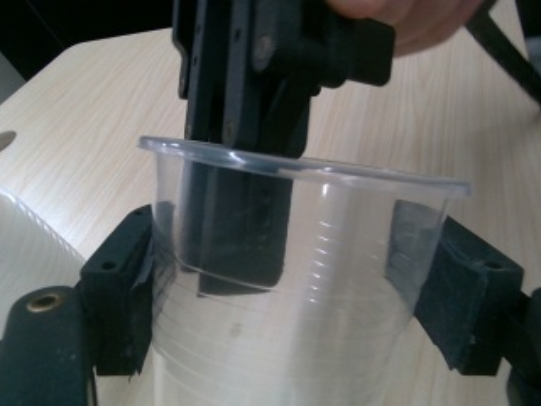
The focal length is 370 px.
Check which of the spot at pixel column 536, row 164 and the spot at pixel column 46, row 188 is farther from the camera.
the spot at pixel column 46, row 188

At what distance from the camera does the spot at pixel column 41, row 132 appear (cm)?
~39.4 cm

the depth at the spot at pixel column 38, row 293 (cm)?
~6.4 cm

Could you figure out which of the spot at pixel column 443, row 308 and the spot at pixel column 48, row 34 is farther away?
the spot at pixel column 48, row 34

distance the spot at pixel column 48, row 34 and the spot at pixel column 38, row 293
(in cm)
~155.3 cm

Please report the distance between the lens and the spot at pixel column 181, row 180. (in cm)
~6.5 cm

If you measured straight from the spot at pixel column 536, row 164 to the spot at pixel column 443, row 308 with a ruler, what would you get (cm)?
~19.0 cm

